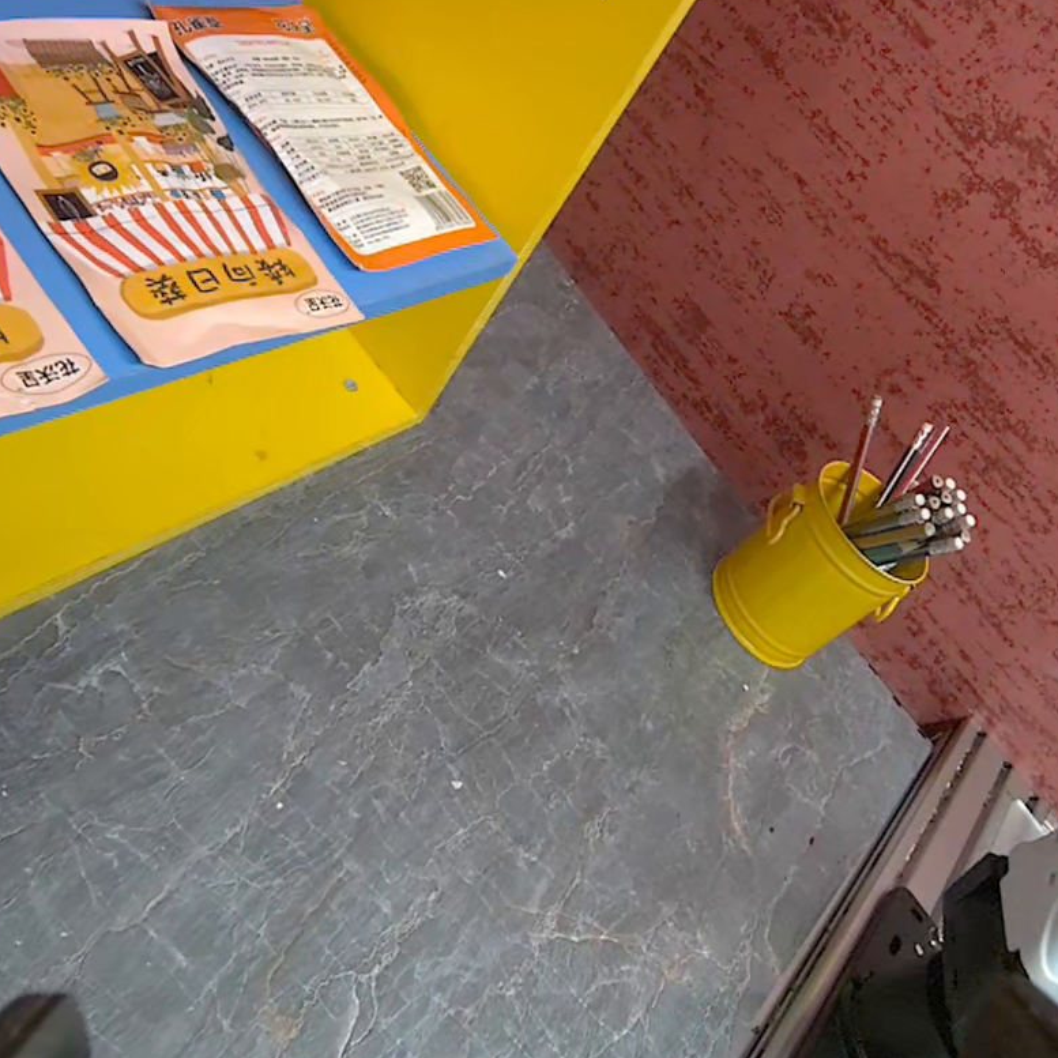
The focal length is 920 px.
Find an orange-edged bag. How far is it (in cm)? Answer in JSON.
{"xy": [274, 60], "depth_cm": 47.8}
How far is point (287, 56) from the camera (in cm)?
48.6
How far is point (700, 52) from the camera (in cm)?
75.1
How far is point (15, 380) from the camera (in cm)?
30.4
